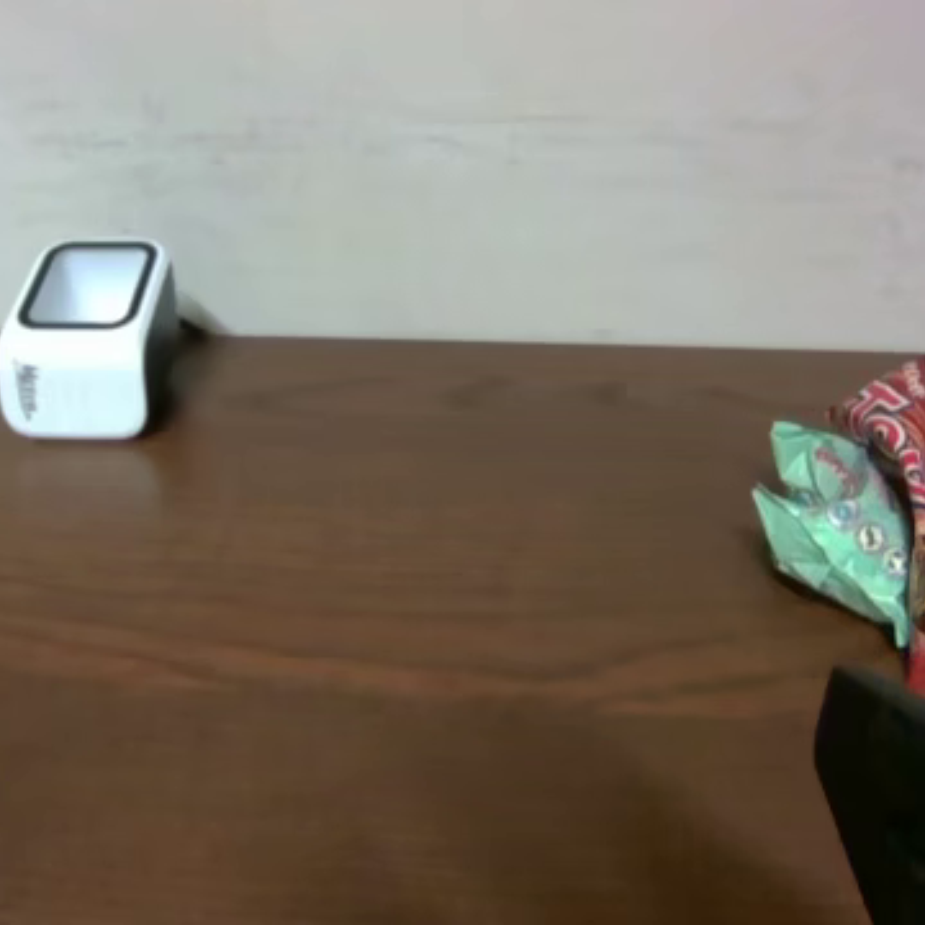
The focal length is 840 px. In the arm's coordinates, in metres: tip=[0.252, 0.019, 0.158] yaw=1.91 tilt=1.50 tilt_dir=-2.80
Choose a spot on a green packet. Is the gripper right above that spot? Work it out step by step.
Green packet: at (838, 528)
Spot straight below the gripper: below the picture
Gap right in the picture: about 0.195 m
Gap up in the picture: about 0.228 m
Picture right, in the arm's axes = (cos(yaw), sin(yaw)) = (cos(1.91), sin(1.91)) = (-0.333, 0.943)
Picture up, in the arm's axes = (-sin(yaw), cos(yaw)) = (-0.943, -0.333)
Move = gap right * picture right + gap up * picture up = 0.195 * (-0.333, 0.943) + 0.228 * (-0.943, -0.333) = (-0.280, 0.108) m
Goal = tip + move = (0.252, 0.019) + (-0.280, 0.108) = (-0.028, 0.127) m
Distance to move = sqrt((-0.280)^2 + 0.108^2) = 0.300 m
Lined up (within 0.02 m)? 0.300 >= 0.02, so no
